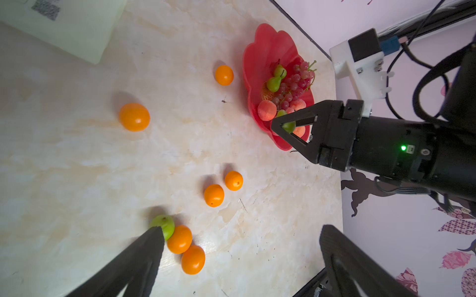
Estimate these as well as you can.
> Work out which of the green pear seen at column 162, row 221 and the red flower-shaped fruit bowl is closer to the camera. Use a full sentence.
Between the red flower-shaped fruit bowl and the green pear seen at column 162, row 221, the nearer to the camera turns out to be the green pear.
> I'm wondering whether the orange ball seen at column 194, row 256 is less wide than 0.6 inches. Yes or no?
no
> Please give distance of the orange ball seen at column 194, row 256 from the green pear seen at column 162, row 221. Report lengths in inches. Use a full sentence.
From the orange ball seen at column 194, row 256 to the green pear seen at column 162, row 221 it is 2.7 inches.
